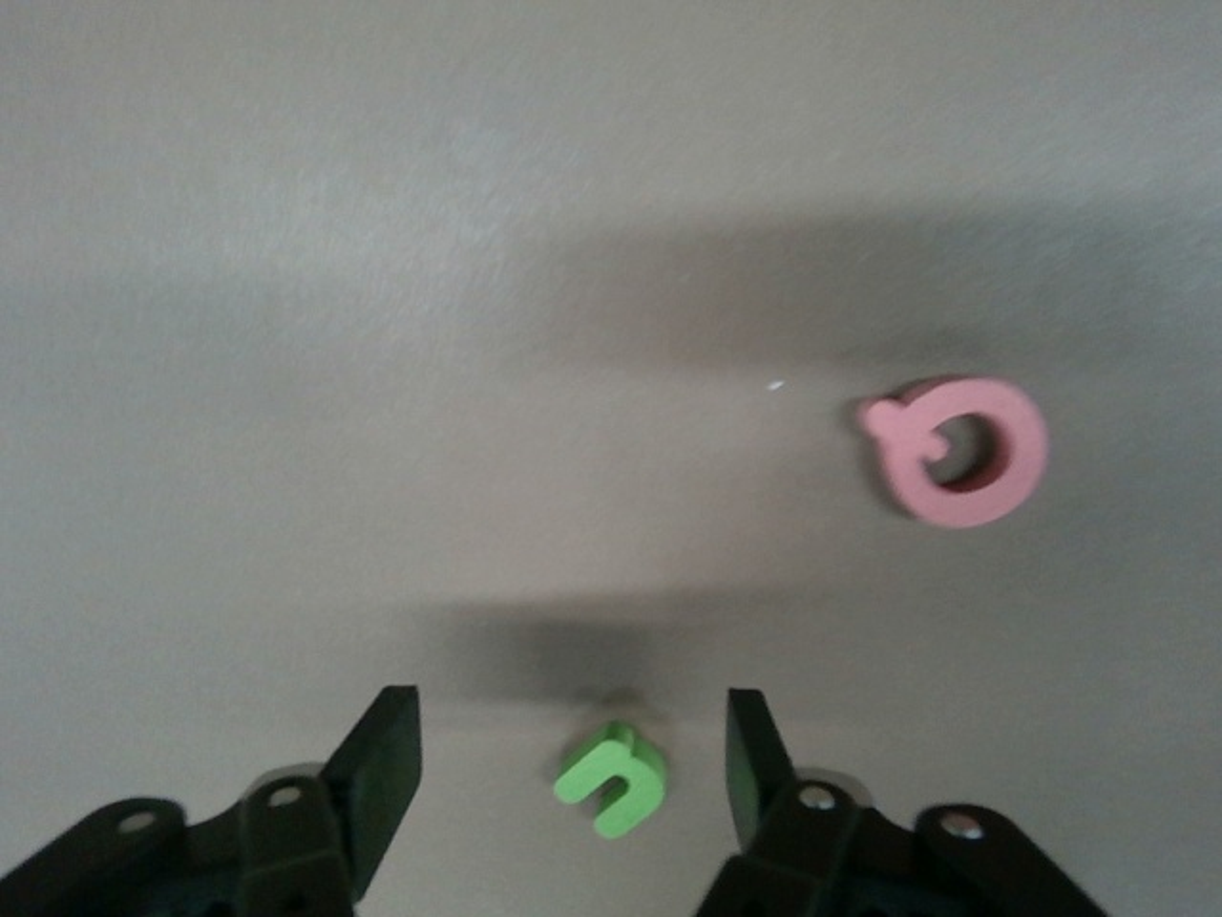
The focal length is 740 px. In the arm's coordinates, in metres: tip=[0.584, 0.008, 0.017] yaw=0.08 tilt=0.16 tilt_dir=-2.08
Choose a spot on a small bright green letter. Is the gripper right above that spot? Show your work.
Small bright green letter: at (611, 770)
Spot straight below the gripper: (585, 689)
Offset right in the picture: about 0.007 m
Offset up in the picture: about -0.019 m
Picture right, in the arm's axes = (cos(yaw), sin(yaw)) = (cos(0.08), sin(0.08)) = (0.997, 0.080)
Picture up, in the arm's axes = (-sin(yaw), cos(yaw)) = (-0.080, 0.997)
Move = offset right * picture right + offset up * picture up = 0.007 * (0.997, 0.080) + (-0.019) * (-0.080, 0.997) = (0.008, -0.018) m
Target = tip + move = (0.584, 0.008) + (0.008, -0.018) = (0.592, -0.010) m
Length of the move = sqrt(0.008^2 + (-0.018)^2) = 0.01970 m
Lined up (within 0.02 m)? 0.01970 < 0.02, so yes
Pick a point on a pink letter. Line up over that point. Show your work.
Pink letter: at (959, 449)
Spot straight below the gripper: (585, 689)
Offset right in the picture: about 0.086 m
Offset up in the picture: about 0.062 m
Picture right, in the arm's axes = (cos(yaw), sin(yaw)) = (cos(0.08), sin(0.08)) = (0.997, 0.080)
Picture up, in the arm's axes = (-sin(yaw), cos(yaw)) = (-0.080, 0.997)
Move = offset right * picture right + offset up * picture up = 0.086 * (0.997, 0.080) + 0.062 * (-0.080, 0.997) = (0.081, 0.069) m
Target = tip + move = (0.584, 0.008) + (0.081, 0.069) = (0.665, 0.077) m
Length of the move = sqrt(0.081^2 + 0.069^2) = 0.106 m
Lined up to begin with (within 0.02 m)? 0.106 >= 0.02, so no
